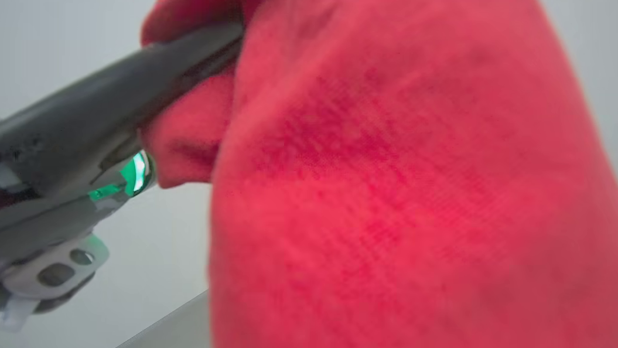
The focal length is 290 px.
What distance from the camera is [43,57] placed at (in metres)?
0.533

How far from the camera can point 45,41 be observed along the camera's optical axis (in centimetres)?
53.2

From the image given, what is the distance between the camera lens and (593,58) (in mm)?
533

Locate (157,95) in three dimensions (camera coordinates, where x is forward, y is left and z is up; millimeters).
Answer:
(101, 52, 27)

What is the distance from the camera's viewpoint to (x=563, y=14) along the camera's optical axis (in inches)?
21.35

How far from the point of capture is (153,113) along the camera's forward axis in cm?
10.4

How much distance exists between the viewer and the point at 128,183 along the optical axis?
14.8 cm

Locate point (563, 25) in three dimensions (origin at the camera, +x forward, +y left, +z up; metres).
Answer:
(0.548, -0.522, 0.305)

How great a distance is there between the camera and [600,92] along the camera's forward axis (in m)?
0.541

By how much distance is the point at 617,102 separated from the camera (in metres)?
0.528

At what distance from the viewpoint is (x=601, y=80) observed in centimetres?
53.3

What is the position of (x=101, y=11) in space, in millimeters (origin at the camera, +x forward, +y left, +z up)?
(548, 397, 311)
